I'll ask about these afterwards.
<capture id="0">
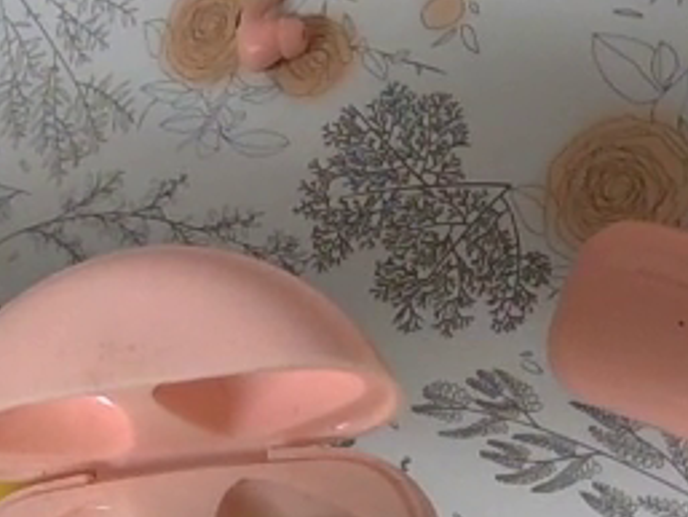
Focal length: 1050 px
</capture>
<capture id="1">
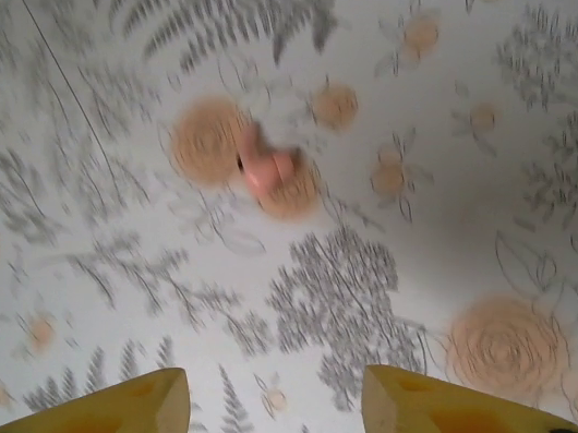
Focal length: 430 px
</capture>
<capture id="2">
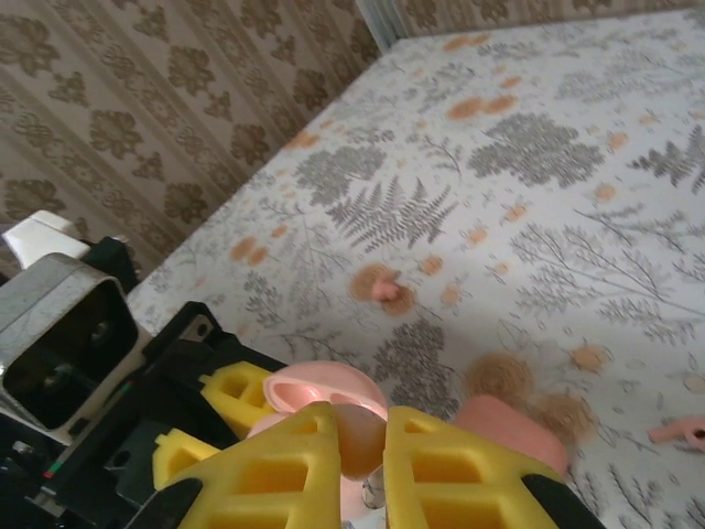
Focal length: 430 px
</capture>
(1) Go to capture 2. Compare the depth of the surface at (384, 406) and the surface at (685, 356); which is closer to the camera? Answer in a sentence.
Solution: The nearer one is the surface at (384, 406).
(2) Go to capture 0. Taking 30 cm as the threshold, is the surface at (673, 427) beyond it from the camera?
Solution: no
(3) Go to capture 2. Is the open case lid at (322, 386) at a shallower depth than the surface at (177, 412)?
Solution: yes
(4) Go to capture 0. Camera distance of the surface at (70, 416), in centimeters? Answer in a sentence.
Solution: I'd say 9.8 cm.
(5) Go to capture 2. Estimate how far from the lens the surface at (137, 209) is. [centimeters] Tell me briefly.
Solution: Depth: 64.9 cm.
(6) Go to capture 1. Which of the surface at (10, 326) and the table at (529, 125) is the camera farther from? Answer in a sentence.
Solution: The surface at (10, 326) sits farther back.
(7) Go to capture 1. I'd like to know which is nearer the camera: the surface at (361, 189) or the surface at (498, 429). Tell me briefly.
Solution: Should be the surface at (498, 429).
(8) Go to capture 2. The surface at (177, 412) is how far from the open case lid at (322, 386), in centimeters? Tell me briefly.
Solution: Just about 7.8 cm.
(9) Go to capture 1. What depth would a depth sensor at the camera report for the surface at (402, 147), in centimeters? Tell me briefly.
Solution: Looks like 17.4 cm.
